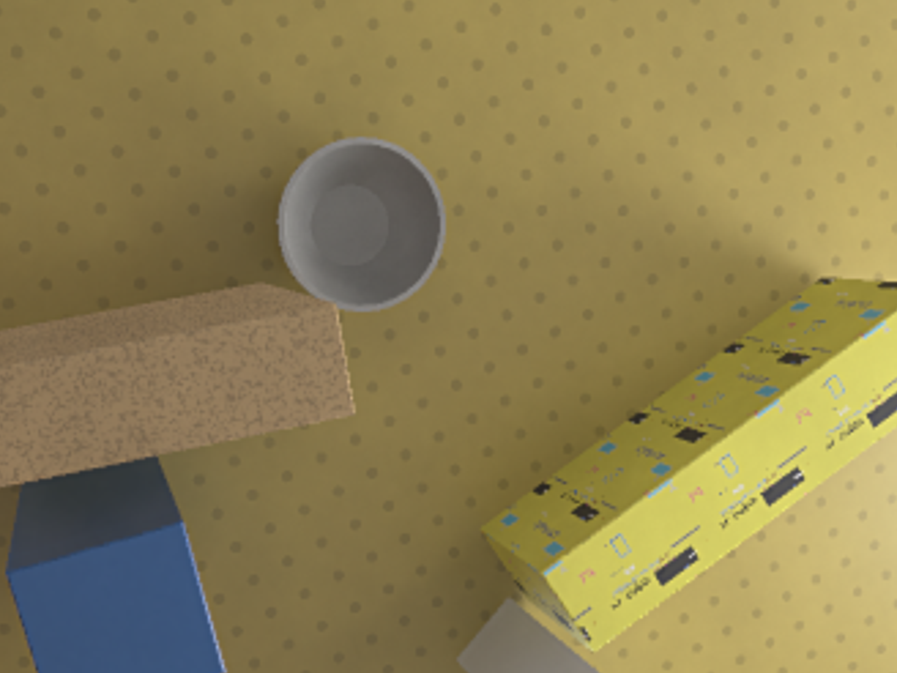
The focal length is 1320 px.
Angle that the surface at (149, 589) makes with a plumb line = 90 degrees
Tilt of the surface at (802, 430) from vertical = 90 degrees
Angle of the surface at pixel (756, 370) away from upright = 0 degrees
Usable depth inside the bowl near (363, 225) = 1.2 inches
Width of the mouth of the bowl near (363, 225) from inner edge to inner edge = 2.9 inches
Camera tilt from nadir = 17 degrees
